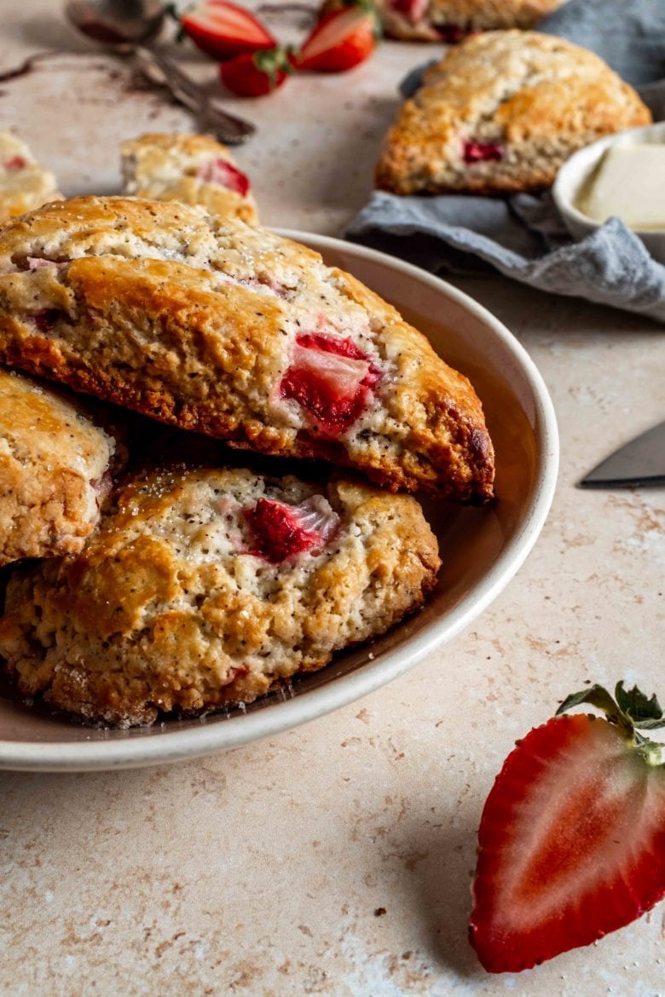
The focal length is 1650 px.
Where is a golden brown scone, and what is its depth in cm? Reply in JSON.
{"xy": [504, 117], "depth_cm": 55.7}
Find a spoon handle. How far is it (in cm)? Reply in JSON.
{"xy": [193, 97], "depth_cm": 63.7}
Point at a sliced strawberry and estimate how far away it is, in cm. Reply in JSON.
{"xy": [329, 381], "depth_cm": 39.1}
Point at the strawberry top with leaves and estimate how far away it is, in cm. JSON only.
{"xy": [257, 72], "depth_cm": 63.3}
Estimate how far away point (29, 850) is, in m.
0.385
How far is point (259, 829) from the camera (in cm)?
38.9
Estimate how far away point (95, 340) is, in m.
0.388
